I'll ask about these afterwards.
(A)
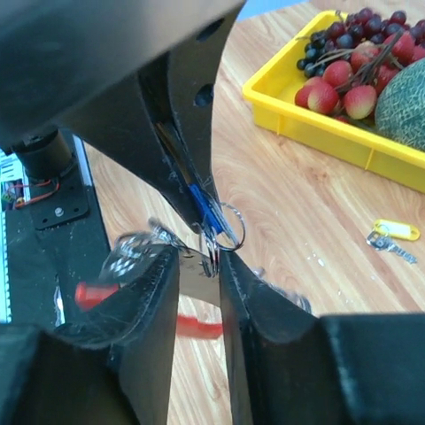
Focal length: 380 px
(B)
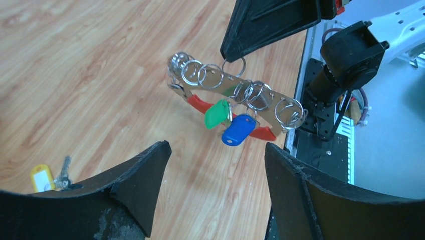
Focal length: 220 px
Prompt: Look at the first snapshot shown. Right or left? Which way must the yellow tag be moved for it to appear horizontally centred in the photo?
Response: left

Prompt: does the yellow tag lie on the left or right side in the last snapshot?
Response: left

